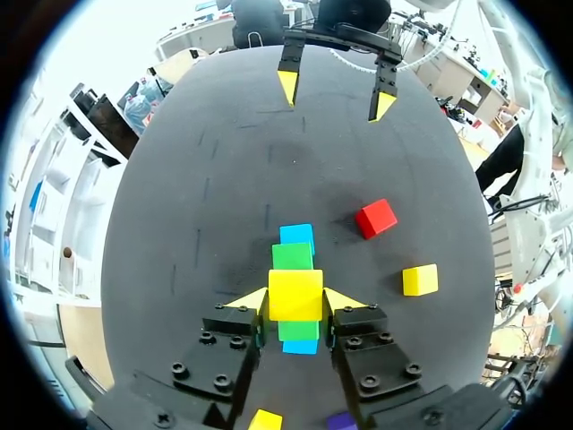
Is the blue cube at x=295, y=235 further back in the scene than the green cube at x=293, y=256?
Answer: Yes
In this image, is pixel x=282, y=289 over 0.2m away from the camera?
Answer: No
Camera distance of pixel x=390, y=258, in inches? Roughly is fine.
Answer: 8in
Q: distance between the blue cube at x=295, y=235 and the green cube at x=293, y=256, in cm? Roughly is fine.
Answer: 4cm
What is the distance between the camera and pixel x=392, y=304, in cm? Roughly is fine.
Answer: 18cm
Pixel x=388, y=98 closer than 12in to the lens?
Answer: Yes
